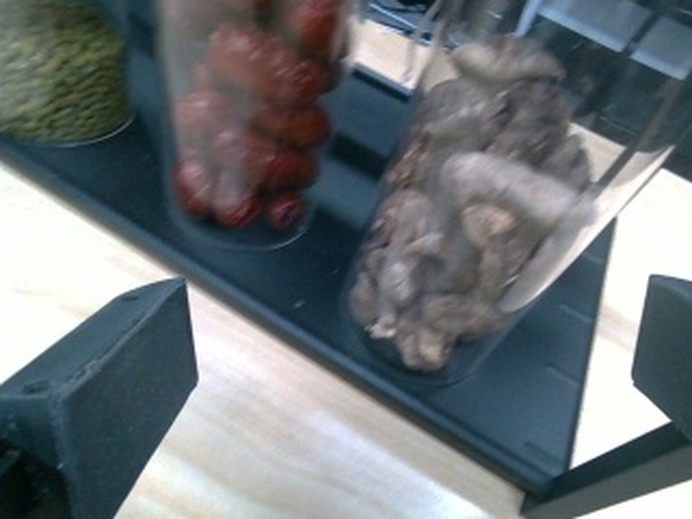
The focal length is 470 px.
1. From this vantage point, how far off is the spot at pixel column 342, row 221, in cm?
Around 18.3 cm.
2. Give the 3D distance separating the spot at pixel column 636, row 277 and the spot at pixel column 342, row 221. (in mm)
Around 134 mm.
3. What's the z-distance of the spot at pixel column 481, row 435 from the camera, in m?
Around 0.136 m.
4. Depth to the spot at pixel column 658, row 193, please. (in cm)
Around 25.7 cm.
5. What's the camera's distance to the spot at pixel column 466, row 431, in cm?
Around 13.5 cm.
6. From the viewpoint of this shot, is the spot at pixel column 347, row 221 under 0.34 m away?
Yes.
